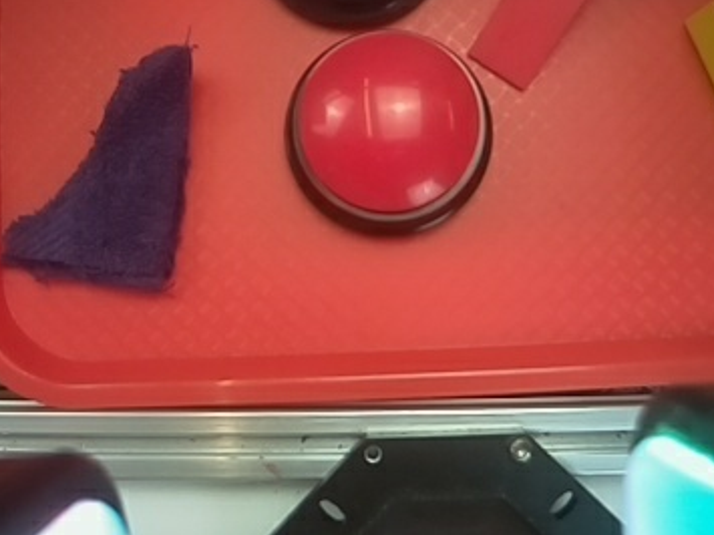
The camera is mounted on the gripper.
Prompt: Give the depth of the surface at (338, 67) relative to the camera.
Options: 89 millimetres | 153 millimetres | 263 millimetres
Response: 263 millimetres

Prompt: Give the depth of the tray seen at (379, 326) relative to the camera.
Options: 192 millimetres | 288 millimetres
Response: 288 millimetres

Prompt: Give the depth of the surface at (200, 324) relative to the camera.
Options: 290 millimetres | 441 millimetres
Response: 290 millimetres

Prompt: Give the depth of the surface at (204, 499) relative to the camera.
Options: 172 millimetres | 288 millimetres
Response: 288 millimetres

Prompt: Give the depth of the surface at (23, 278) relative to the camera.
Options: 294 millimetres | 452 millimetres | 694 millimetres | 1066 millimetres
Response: 294 millimetres

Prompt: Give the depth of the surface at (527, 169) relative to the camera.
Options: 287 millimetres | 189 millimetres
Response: 287 millimetres

